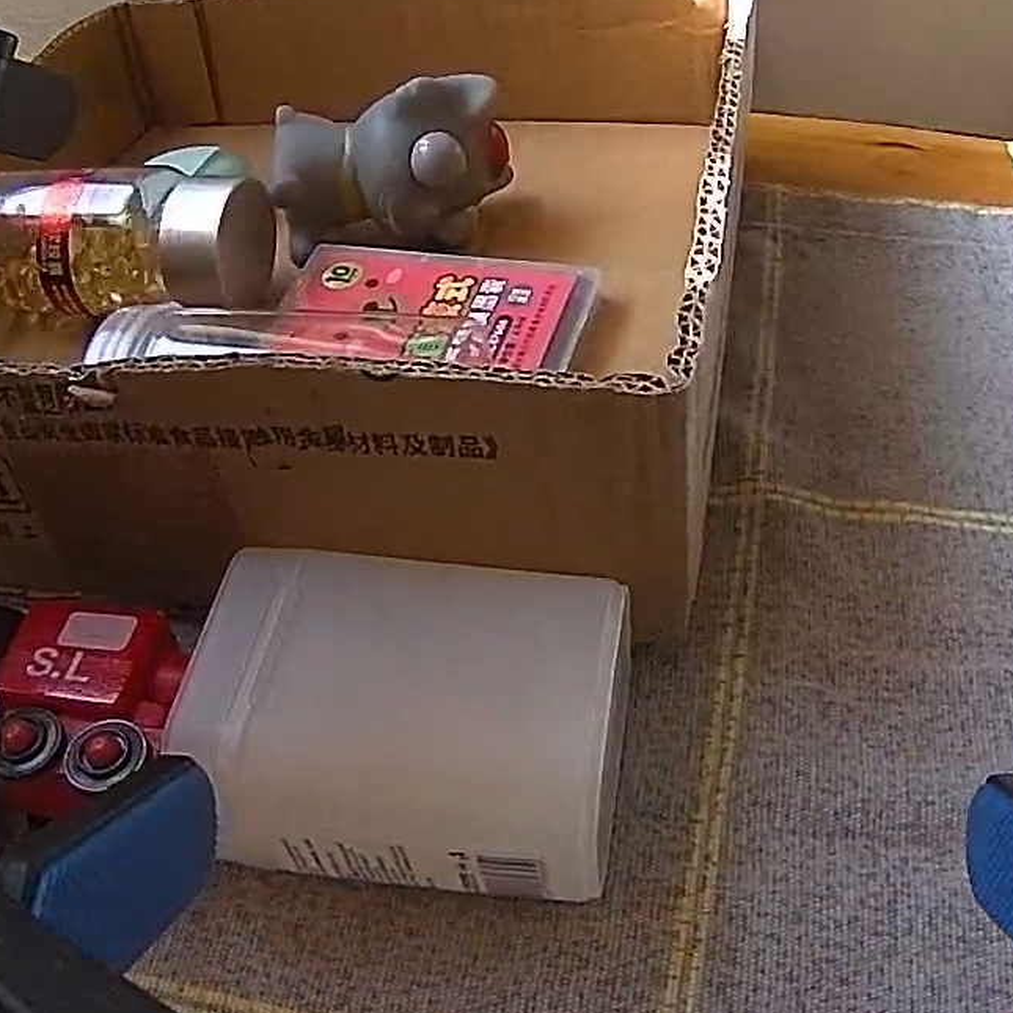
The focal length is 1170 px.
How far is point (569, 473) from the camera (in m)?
0.224
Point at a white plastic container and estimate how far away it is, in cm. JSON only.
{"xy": [385, 720], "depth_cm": 21.0}
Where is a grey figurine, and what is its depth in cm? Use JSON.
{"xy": [402, 175], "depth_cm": 33.6}
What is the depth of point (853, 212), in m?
0.402
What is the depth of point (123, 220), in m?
0.305
